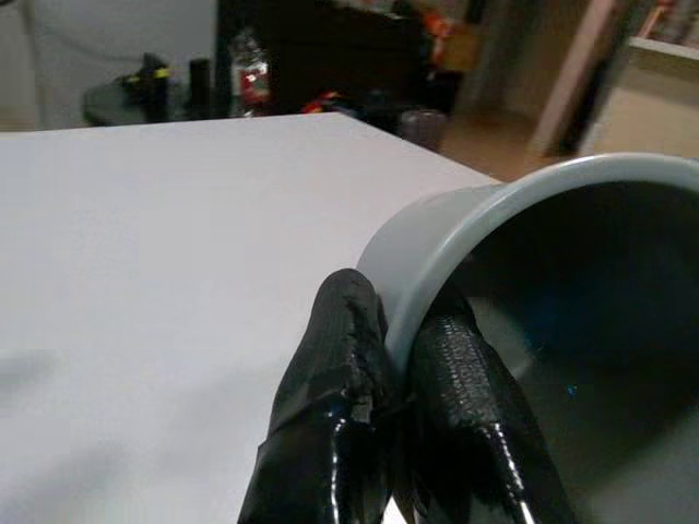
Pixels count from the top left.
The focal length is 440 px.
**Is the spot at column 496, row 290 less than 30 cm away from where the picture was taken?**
yes

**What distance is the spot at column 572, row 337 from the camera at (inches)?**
That's 5.3 in.

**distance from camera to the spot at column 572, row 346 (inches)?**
I'd estimate 5.3 in.

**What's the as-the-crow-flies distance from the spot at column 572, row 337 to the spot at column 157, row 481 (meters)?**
~0.177 m

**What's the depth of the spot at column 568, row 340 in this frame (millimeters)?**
Around 135 mm.

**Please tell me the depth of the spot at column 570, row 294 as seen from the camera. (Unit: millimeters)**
The spot at column 570, row 294 sits about 134 mm away.

